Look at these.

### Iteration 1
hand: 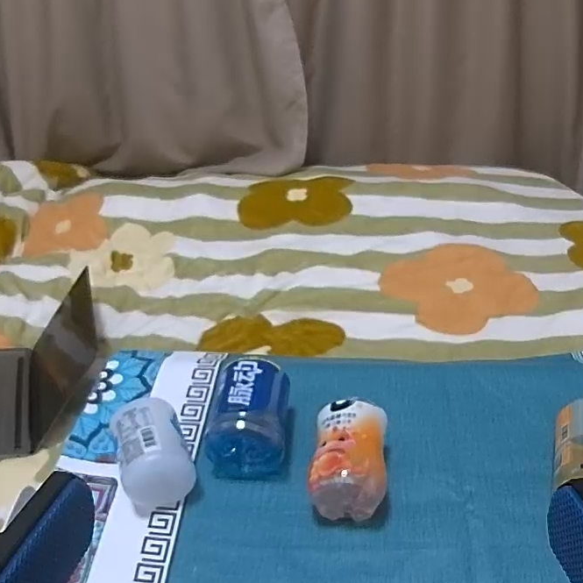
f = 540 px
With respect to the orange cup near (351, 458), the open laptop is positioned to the left in the frame.
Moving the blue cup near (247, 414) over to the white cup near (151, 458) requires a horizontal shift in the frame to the left.
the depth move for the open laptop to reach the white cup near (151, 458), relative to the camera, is closer

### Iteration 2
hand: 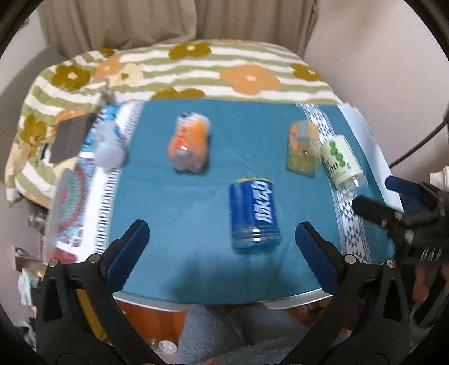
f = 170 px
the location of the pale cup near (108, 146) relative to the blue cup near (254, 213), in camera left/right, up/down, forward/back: 22.3 cm to the left, 8.9 cm up and 4.5 cm forward
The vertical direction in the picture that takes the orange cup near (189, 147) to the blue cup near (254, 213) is down.
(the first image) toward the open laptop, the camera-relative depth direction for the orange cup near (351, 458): farther
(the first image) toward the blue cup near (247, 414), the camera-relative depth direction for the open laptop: closer
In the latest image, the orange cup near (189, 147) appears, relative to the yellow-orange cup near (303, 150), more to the left.
